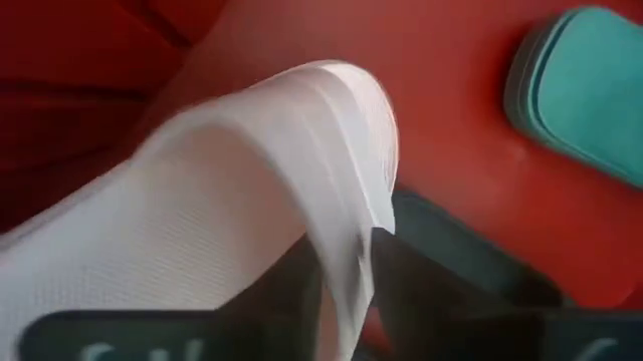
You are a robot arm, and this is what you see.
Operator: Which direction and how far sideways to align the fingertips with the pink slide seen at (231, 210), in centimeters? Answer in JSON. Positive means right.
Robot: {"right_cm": -5.1}
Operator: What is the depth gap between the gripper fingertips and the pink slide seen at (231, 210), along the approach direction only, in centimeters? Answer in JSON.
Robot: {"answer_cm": 3.9}
